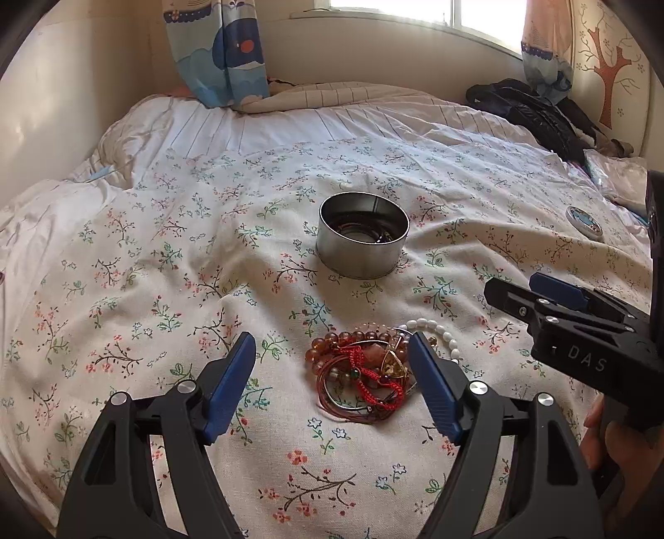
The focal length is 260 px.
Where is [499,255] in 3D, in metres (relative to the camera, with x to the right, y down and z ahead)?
(0.209, -0.018, 0.266)

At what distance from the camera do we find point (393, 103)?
2.345 ft

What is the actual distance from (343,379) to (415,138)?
62.2 cm

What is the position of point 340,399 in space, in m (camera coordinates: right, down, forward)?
(0.008, 0.098, 0.176)

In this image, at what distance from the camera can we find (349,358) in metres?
0.189

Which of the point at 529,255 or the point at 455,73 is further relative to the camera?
the point at 455,73

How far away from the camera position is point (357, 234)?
0.314 m

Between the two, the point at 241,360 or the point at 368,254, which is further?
the point at 368,254

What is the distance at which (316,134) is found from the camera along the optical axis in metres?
0.591

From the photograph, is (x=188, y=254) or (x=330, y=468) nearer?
(x=330, y=468)

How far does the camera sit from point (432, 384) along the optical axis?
0.085 metres

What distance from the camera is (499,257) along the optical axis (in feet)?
0.857

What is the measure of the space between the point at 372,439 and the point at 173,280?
267mm

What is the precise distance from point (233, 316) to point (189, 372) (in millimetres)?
64

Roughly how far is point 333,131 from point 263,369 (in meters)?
0.616

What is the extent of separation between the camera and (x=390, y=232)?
0.303 metres

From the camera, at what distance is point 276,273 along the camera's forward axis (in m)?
0.240

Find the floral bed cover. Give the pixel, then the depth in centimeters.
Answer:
[166,257], 27.0 centimeters

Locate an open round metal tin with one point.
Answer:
(363, 236)
